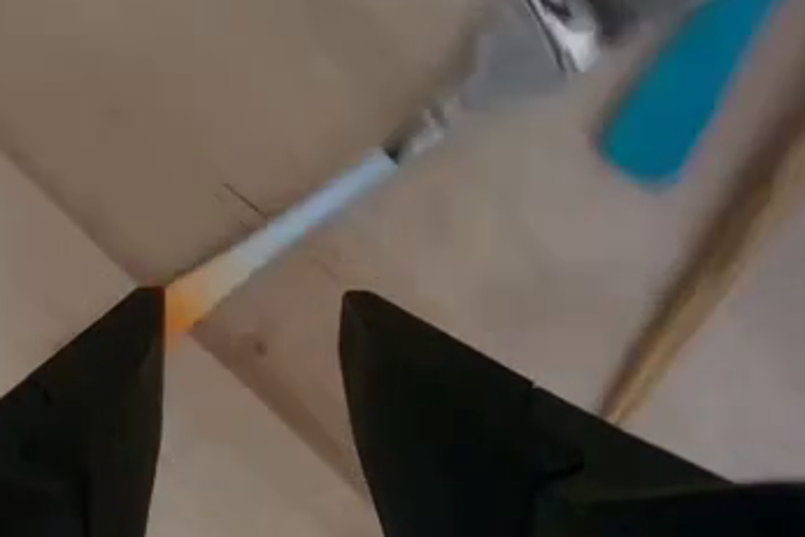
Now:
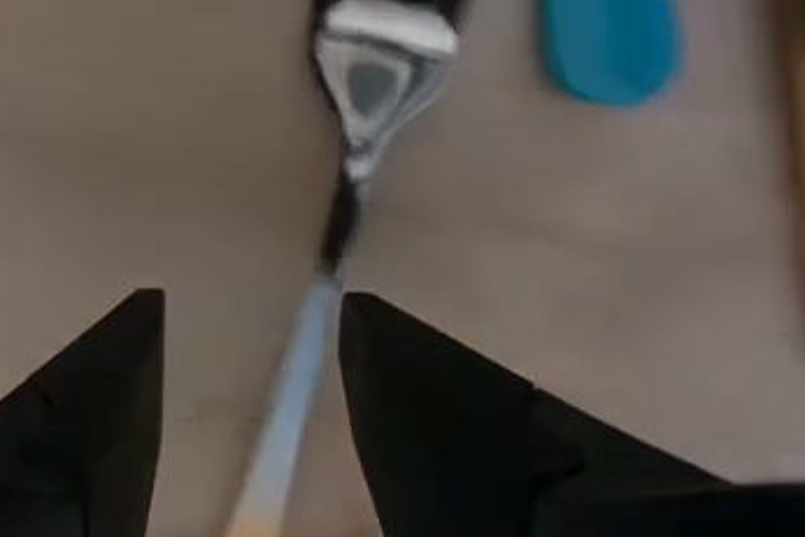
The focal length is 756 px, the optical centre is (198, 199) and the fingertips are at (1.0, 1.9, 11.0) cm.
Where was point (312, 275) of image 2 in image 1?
[365, 156]
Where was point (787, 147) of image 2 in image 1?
[679, 279]
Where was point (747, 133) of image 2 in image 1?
[668, 256]
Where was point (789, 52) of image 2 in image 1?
[726, 223]
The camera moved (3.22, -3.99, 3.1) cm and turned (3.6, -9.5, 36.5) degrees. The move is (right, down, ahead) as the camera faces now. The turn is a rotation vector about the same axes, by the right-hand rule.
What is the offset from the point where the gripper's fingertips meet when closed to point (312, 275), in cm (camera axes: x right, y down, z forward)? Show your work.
Match in image 1: (365, 156)
Lens distortion: small
With the camera's turn undone = (365, 156) rotated by (-3.6, 9.5, -36.5) degrees = (445, 65)
Parallax in y = 65 - 275 = -210 px
Pixels from centre = 65 - 199 = -134 px
Depth = (focal length × move down - pixels from centre × move ahead) / parallax = (756 × (-3.99) - (-134) × 3.1) / (-210) = (-3016.44 - (-415.4)) / (-210) = -2601.04 / (-210) = 12.4 cm
Right of the camera = (x - centre x) × depth / focal length = (312 - 198) × 12.4 / 756 = 1.9 cm
Down from the camera = (y - centre y) × depth / focal length = (275 - 199) × 12.4 / 756 = 1.2 cm
Offset = (right, down, depth) - fingertips = (1.9, 1.2, 12.4) - (1.0, 1.9, 11.0) = (0.9, -0.7, 1.4) cm
If I closed now, would that point be between the fingertips? no
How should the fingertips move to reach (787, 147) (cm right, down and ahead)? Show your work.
Match in image 1: (679, 279)
Lens distortion: small
With the camera's turn undone = (679, 279) rotated by (-3.6, 9.5, -36.5) degrees = (827, -46)
Parallax in y = -46 - 147 = -193 px
Pixels from centre = -46 - 199 = -245 px
Depth = (focal length × move down - pixels from centre × move ahead) / parallax = (756 × (-3.99) - (-245) × 3.1) / (-193) = (-3016.44 - (-759.5)) / (-193) = -2256.94 / (-193) = 11.7 cm
Right of the camera ≈ 9.3 cm
Down from the camera ≈ -0.8 cm
Offset = (right, down, depth) - fingertips = (9.3, -0.8, 11.7) - (1.0, 1.9, 11.0) = (8.3, -2.7, 0.7) cm
If I closed now, would that point be between the fingertips? no
